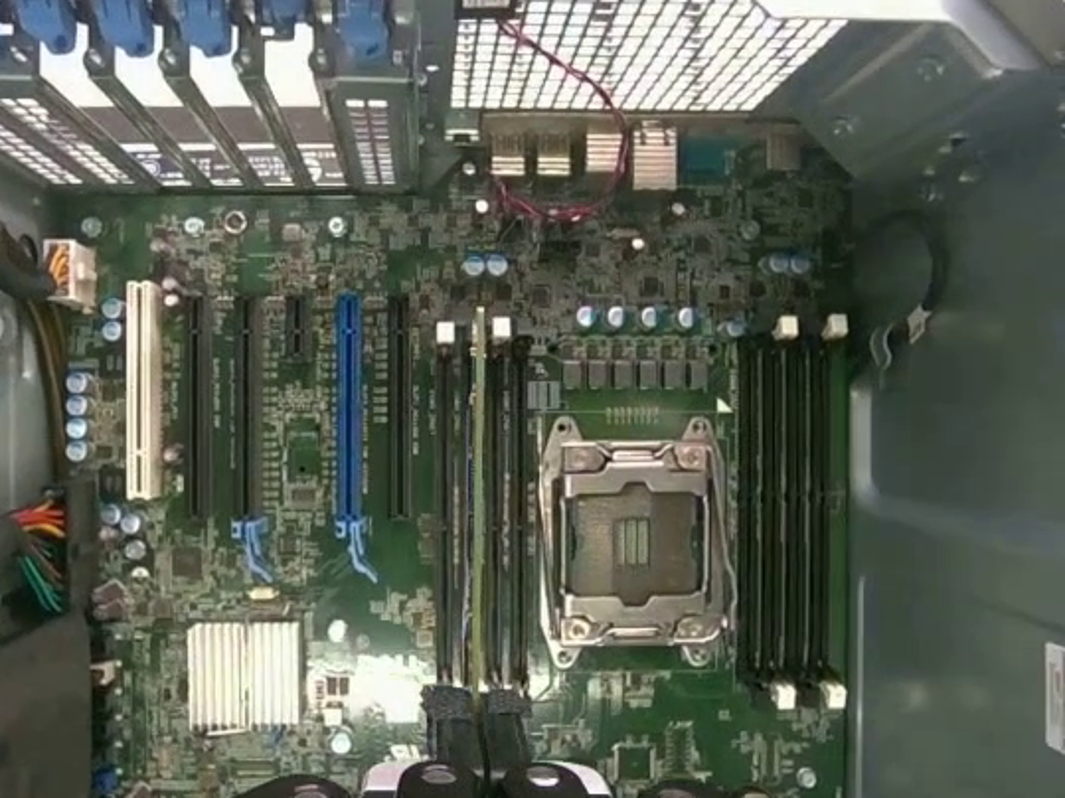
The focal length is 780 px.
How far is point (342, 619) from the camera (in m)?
0.32
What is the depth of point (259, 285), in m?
0.32
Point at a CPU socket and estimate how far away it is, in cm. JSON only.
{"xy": [631, 512], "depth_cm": 31.8}
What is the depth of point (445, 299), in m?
0.32
